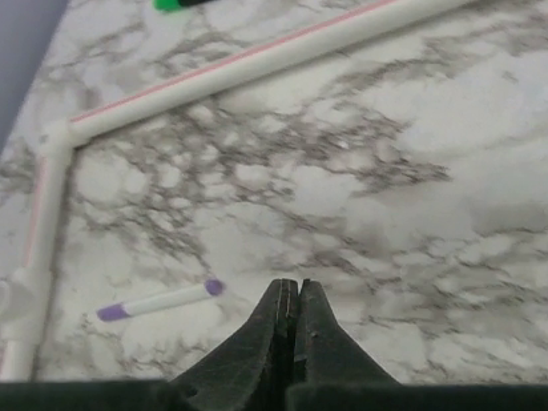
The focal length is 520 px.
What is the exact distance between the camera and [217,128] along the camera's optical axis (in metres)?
0.48

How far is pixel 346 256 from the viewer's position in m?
0.36

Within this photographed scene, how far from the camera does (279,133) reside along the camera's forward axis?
17.27 inches

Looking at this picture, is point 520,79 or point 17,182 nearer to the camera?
point 520,79

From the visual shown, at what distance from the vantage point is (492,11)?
14.79 inches

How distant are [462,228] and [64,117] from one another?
1.547ft

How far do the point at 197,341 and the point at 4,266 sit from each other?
282 mm

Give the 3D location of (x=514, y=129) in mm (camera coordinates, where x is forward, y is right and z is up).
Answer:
(334, 159, 50)

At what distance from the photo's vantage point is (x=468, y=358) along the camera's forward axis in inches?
11.66

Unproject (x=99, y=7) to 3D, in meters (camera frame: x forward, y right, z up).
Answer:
(0.668, -0.213, 0.243)

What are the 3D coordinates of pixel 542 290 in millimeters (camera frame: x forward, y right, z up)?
(289, 156, -50)

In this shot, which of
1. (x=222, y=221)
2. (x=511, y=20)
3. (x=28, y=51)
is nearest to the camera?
(x=511, y=20)

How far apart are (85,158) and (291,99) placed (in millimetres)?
246

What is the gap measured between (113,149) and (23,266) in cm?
14.3

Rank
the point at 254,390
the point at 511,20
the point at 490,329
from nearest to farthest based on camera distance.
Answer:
the point at 254,390 < the point at 490,329 < the point at 511,20

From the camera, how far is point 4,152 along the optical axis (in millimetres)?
655

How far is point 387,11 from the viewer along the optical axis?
0.41 metres

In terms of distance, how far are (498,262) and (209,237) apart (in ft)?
0.75

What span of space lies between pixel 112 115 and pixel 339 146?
0.25 m

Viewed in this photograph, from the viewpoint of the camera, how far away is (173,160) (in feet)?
1.62

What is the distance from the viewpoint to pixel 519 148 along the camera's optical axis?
0.33 m

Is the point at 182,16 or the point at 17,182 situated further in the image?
the point at 17,182

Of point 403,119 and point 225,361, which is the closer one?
point 225,361
